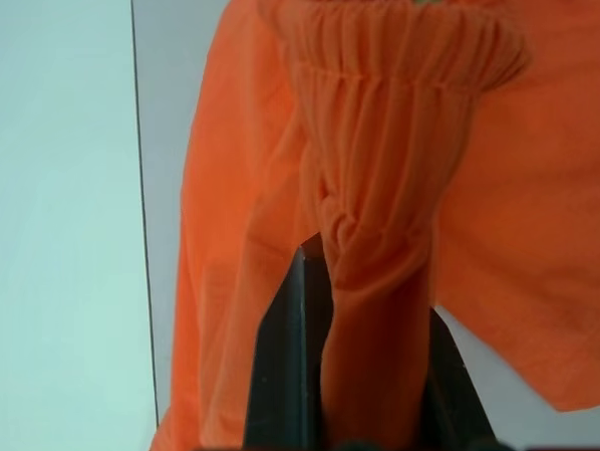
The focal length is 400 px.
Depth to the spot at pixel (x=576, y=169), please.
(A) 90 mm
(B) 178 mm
(B)
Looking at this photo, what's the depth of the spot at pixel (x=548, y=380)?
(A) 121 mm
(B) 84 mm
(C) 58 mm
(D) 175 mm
(D)
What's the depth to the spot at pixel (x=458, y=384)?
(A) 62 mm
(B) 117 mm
(A)
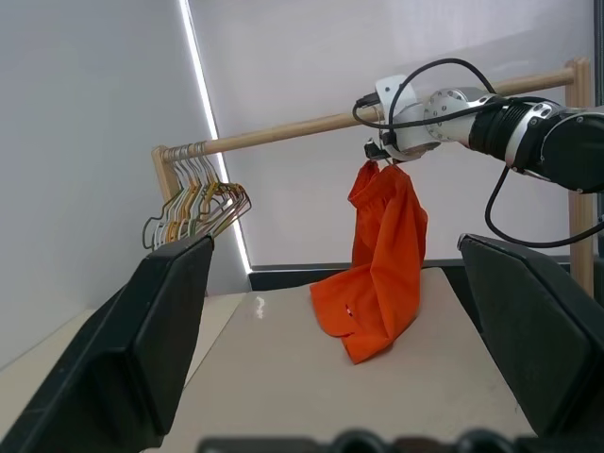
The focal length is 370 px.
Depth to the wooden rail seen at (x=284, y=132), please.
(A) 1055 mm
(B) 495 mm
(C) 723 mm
(C)
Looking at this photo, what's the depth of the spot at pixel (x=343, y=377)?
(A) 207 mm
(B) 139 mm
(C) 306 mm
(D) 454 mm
(D)
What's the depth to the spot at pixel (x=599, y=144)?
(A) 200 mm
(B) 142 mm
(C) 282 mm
(C)
